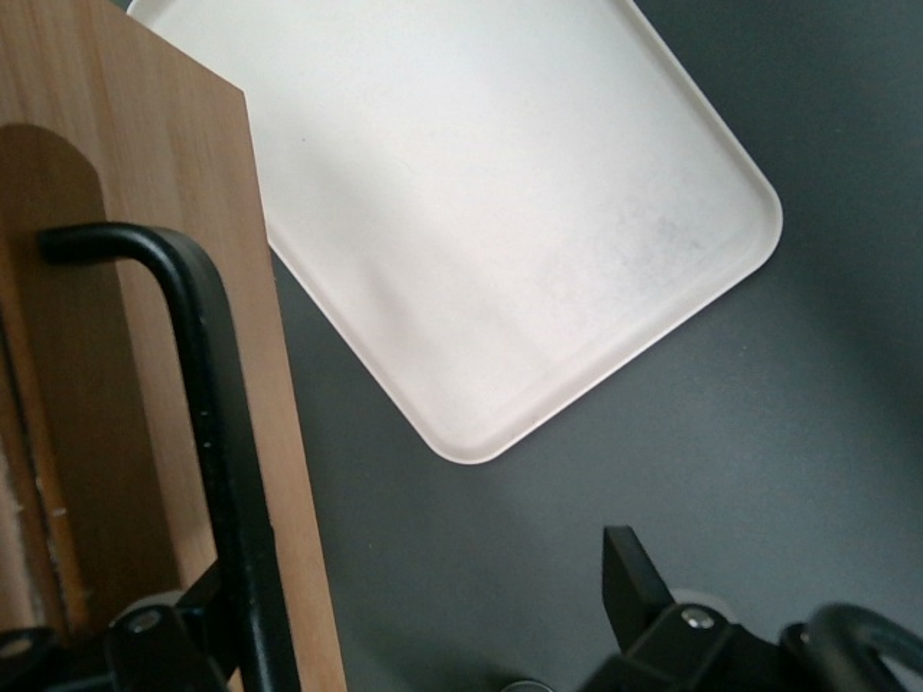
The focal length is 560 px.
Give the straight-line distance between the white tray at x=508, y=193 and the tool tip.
Close to 255 mm.
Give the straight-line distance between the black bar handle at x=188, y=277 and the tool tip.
Close to 93 mm.
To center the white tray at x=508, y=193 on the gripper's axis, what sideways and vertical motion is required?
Shift 34 mm right and 124 mm up.
